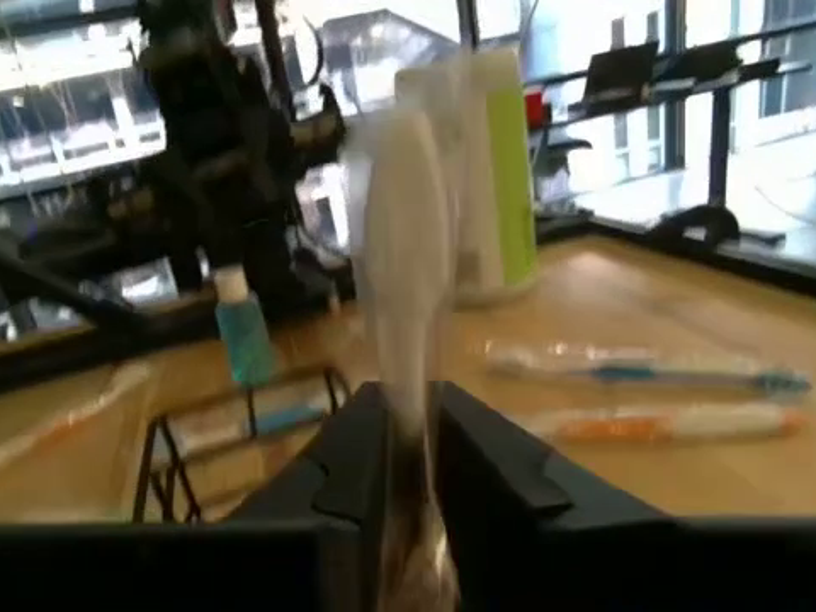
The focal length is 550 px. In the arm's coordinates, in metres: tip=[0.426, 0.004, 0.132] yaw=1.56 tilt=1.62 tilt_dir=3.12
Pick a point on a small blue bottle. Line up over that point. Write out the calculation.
Small blue bottle: pixel (242, 325)
Where the gripper would land: (414, 398)
Offset right in the image ≈ -0.121 m
Offset up in the image ≈ 0.311 m
Image right, in the arm's axes = (cos(yaw), sin(yaw)) = (cos(1.56), sin(1.56)) = (0.011, 1.000)
Image up, in the arm's axes = (-sin(yaw), cos(yaw)) = (-1.000, 0.011)
Move = offset right × image right + offset up × image up = -0.121 × (0.011, 1.000) + 0.311 × (-1.000, 0.011) = (-0.312, -0.118) m
New position = tip + move = (0.426, 0.004) + (-0.312, -0.118) = (0.114, -0.114) m
Distance to move = √((-0.312)² + (-0.118)²) = 0.334 m
Lined up already (within 0.02 m)? 0.334 ≥ 0.02, so no
